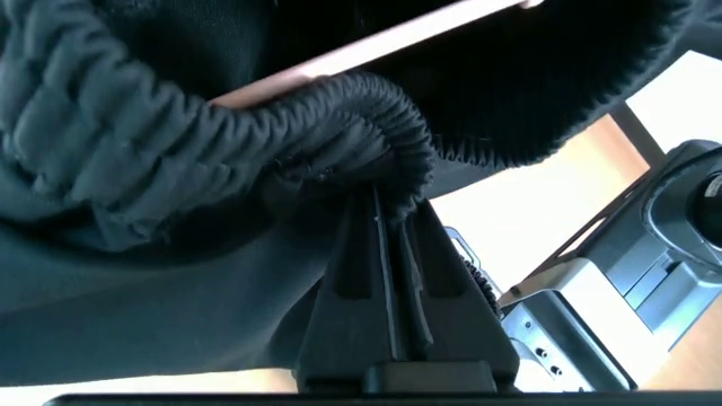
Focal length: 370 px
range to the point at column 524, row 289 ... 0.41 metres
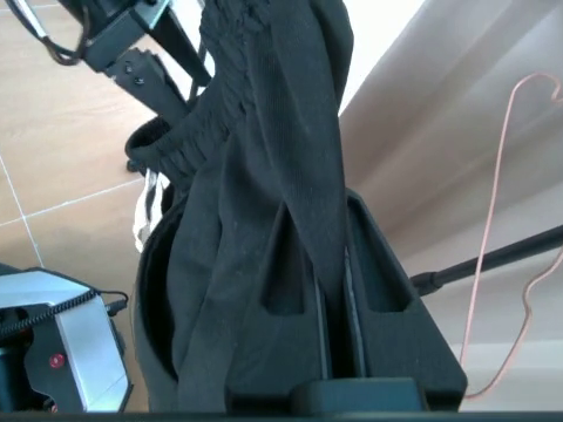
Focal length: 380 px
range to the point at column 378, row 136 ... 0.91 metres
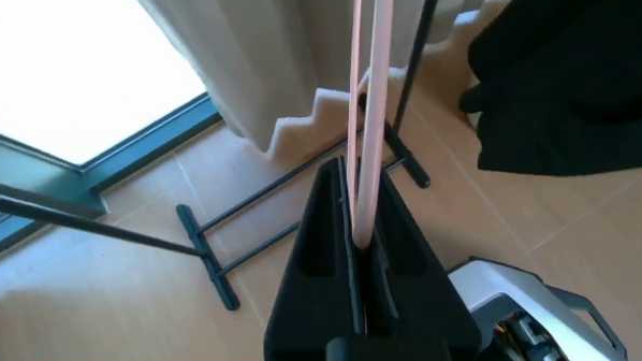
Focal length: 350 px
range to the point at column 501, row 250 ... 1.07 metres
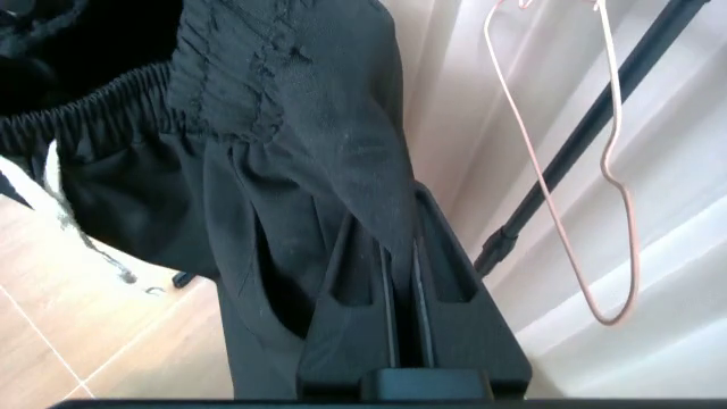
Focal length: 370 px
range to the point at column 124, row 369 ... 1.04 metres
